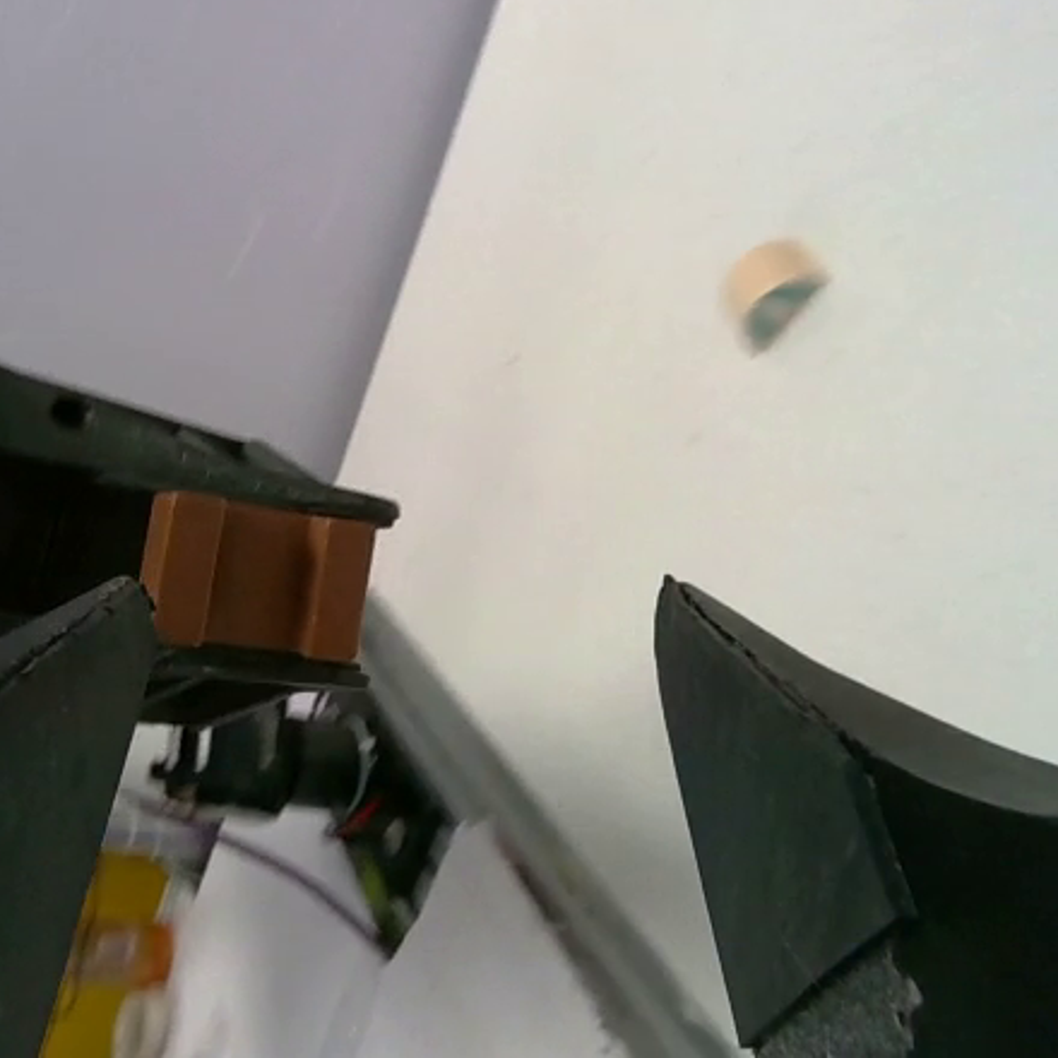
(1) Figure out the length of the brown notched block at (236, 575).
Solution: 4.6 cm.
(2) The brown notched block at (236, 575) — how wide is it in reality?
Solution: 3.0 cm.
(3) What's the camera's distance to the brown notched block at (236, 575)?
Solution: 19.7 cm.
